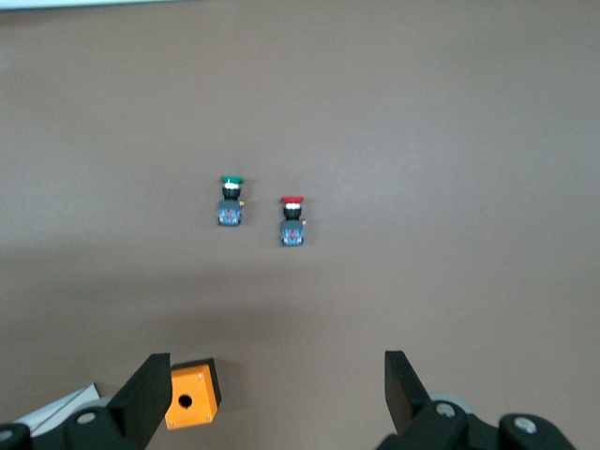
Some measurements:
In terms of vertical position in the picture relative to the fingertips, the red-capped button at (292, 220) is further up.
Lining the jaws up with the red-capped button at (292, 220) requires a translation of 0 cm to the right and 2 cm up.
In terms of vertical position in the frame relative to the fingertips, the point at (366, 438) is further down.
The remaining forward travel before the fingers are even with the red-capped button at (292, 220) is 42 cm.
